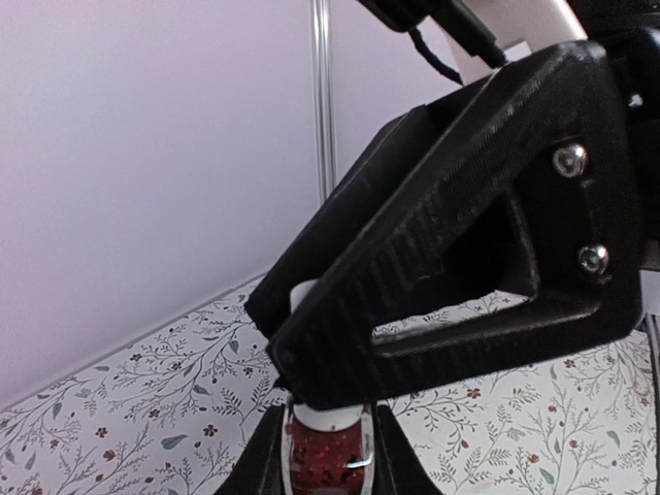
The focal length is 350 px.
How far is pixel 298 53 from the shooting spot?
67.7 centimetres

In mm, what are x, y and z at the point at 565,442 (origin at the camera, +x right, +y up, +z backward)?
(264, -222, -283)

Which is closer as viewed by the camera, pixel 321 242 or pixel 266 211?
pixel 321 242

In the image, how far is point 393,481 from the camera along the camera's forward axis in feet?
0.187

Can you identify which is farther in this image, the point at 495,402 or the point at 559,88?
the point at 495,402

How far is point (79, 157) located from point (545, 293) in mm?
530

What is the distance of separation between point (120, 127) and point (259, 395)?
1.380 ft

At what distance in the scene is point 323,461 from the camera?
0.067 meters

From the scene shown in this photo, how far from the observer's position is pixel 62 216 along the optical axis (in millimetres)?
395

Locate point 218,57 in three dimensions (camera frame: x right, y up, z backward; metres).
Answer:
(-0.189, 0.322, -0.534)

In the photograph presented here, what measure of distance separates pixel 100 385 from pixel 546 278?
1.732 ft

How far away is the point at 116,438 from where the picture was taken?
0.317 meters

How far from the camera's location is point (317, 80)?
28.77 inches

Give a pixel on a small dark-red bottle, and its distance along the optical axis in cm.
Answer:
(325, 464), 6.6 cm

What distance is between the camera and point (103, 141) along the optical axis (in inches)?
16.62

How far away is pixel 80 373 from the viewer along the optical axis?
0.411 m

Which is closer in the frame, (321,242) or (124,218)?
(321,242)

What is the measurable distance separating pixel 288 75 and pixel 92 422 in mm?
698
